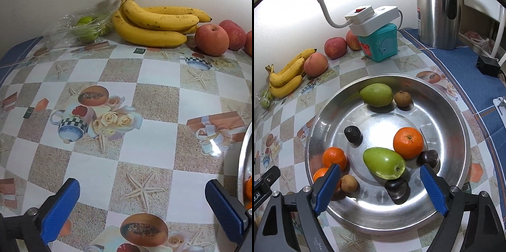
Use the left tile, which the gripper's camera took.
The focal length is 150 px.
### Of point (x=102, y=86) and the bowl at pixel (x=243, y=149), which lies nearer to the camera?
The bowl at pixel (x=243, y=149)

### between point (x=134, y=147) and point (x=196, y=179) which is further from camera
Point (x=134, y=147)

### Identify the one closer to the camera: point (x=153, y=230) or point (x=118, y=58).
Point (x=153, y=230)

